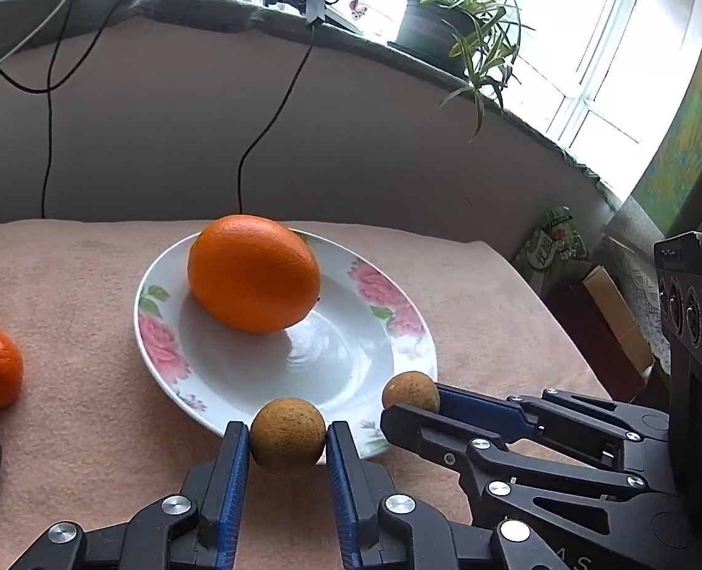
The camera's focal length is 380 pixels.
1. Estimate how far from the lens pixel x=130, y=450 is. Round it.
14 cm
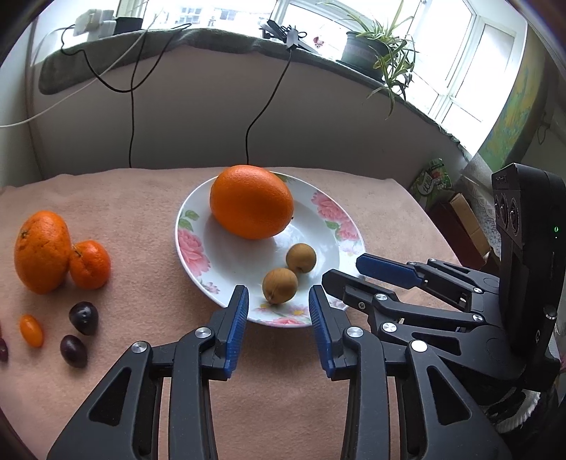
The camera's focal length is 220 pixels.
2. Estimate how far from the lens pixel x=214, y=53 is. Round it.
25 cm
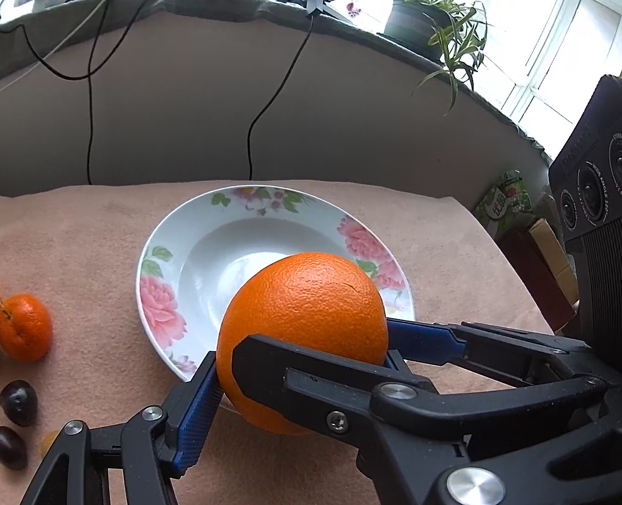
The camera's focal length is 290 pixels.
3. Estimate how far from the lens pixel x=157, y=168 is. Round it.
36 cm
